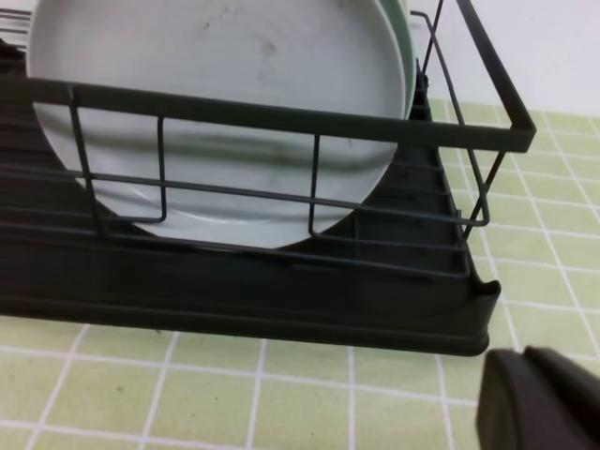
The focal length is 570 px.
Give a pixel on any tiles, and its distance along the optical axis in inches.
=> (188, 395), 11.1 in
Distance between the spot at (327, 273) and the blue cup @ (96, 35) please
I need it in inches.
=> not visible
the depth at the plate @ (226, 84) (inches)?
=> 12.0 in
